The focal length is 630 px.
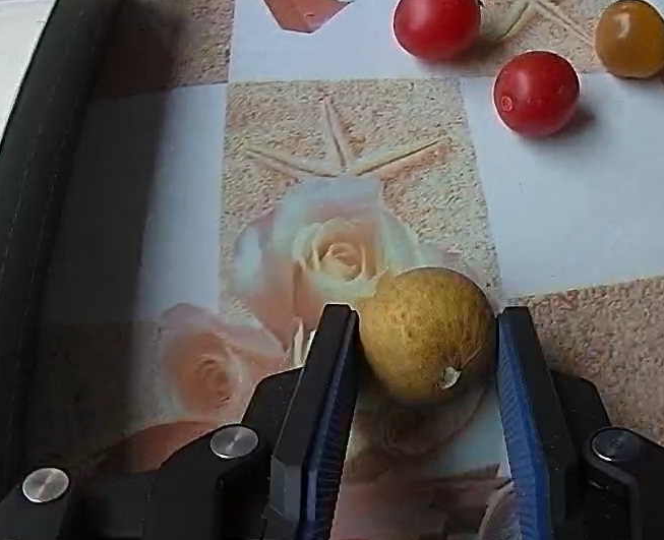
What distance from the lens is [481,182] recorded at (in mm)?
151

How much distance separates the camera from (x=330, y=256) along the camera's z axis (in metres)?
0.143

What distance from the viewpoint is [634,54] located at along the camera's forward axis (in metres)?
0.152

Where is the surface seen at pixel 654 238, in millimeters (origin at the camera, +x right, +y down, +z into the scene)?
(80, -6, 142)

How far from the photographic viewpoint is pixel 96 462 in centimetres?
12.3

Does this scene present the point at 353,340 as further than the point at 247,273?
No

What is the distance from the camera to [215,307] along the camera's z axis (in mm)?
138

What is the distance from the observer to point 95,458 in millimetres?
124

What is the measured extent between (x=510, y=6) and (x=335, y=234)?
0.097 metres

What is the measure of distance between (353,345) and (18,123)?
83 mm

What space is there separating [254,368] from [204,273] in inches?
0.99

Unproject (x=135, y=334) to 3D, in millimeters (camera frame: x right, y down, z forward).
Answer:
(-44, 15, 136)

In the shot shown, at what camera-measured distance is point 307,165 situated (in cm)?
15.3

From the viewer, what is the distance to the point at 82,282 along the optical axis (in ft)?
0.463

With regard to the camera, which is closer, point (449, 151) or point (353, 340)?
point (353, 340)

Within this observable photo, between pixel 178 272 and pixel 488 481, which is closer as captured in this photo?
pixel 488 481

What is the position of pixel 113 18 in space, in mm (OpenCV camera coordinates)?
(-71, -75, 178)

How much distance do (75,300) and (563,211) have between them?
119mm

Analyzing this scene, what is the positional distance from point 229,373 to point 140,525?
0.058 meters

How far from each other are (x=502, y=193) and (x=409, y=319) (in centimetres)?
5.5

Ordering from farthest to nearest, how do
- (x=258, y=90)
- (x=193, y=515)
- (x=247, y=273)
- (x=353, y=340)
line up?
(x=258, y=90) → (x=247, y=273) → (x=353, y=340) → (x=193, y=515)

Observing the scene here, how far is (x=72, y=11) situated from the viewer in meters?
0.143

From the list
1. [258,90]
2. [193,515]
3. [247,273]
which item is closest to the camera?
[193,515]
